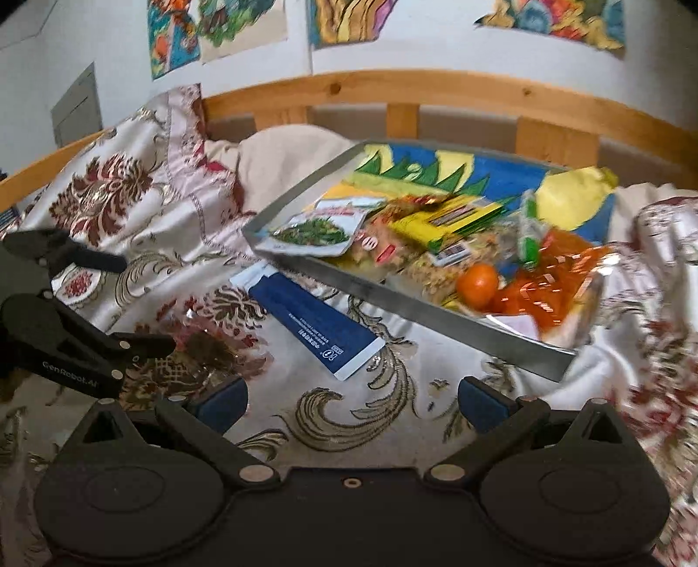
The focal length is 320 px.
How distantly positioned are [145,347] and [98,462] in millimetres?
144

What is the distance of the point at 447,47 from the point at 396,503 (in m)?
0.533

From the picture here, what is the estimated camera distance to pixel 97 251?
0.202 meters

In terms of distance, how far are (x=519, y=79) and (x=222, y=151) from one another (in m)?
0.451

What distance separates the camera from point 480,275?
0.700 ft

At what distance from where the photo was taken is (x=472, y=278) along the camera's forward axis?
21.6cm

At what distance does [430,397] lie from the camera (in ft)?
0.629

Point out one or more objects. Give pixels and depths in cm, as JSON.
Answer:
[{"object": "cream pillow", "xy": [288, 148], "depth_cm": 46.2}, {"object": "green-and-white pouch", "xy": [318, 231], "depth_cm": 30.2}, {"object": "wooden bed rail", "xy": [436, 87], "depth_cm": 35.4}, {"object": "metal tray", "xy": [414, 305], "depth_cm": 22.2}, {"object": "yellow packet", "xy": [440, 221], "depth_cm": 25.0}, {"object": "orange bag", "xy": [554, 282], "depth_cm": 19.4}]

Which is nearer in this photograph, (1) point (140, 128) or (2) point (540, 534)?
(2) point (540, 534)

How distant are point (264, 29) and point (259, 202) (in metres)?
0.375

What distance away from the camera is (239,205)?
1.440ft

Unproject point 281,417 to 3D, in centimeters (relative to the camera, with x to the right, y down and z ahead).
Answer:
(-4.4, 7.1, 19.1)

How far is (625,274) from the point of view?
0.662 ft

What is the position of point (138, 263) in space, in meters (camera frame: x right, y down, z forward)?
(-0.253, -0.046, 0.323)

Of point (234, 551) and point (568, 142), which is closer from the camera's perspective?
point (234, 551)

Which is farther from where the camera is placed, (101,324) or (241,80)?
(241,80)

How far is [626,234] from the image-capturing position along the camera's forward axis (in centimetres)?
22.7

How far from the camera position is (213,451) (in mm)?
61
